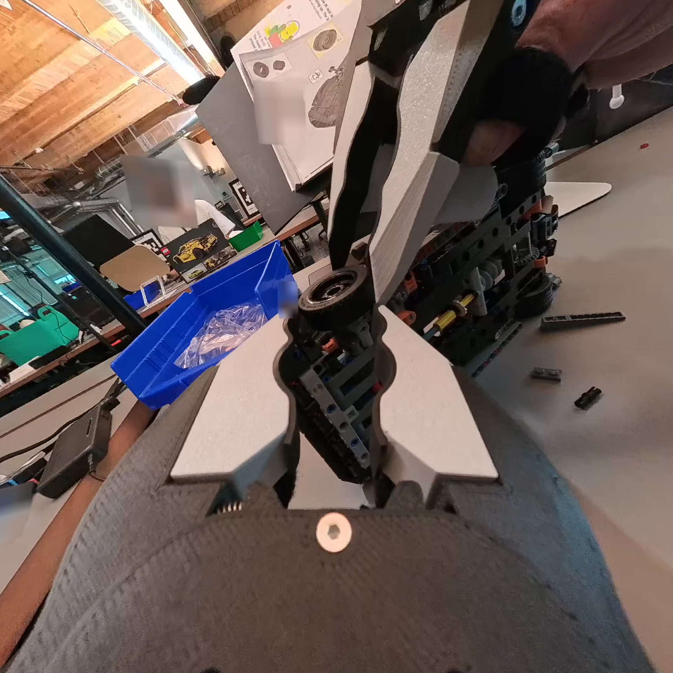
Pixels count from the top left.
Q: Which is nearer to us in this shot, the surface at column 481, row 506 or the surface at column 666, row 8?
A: The surface at column 481, row 506
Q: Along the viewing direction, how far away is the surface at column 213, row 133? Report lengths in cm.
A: 42.3 cm
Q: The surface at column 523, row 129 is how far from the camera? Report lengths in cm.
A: 11.1 cm
